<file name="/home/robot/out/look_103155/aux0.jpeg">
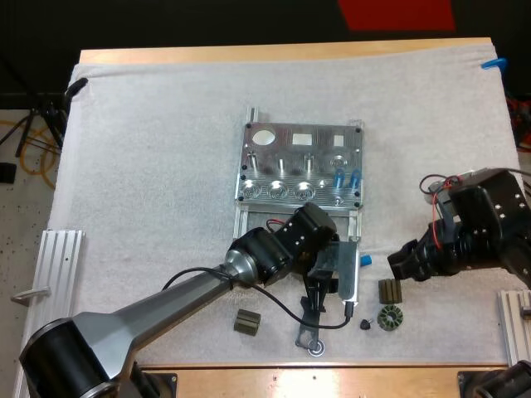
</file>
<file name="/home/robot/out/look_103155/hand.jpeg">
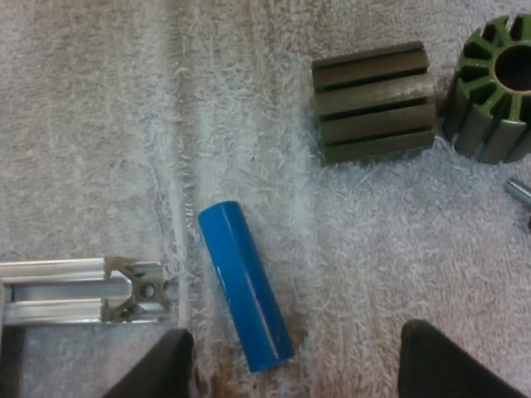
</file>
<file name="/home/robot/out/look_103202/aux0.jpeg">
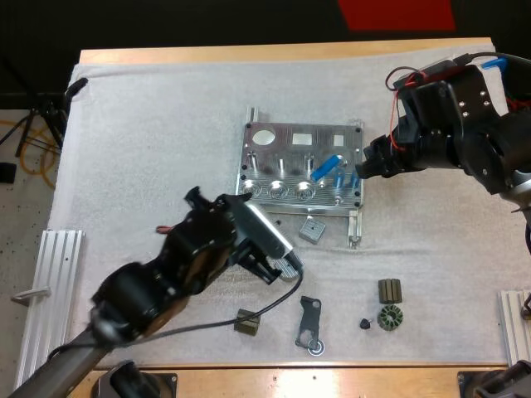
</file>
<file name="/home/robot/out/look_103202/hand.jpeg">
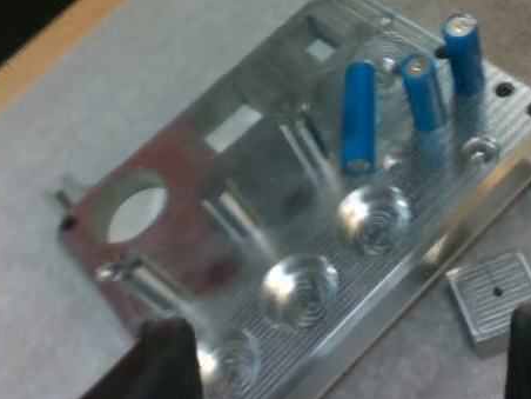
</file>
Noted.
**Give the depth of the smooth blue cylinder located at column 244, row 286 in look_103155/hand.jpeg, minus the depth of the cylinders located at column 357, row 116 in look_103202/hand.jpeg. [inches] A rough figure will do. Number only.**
-8

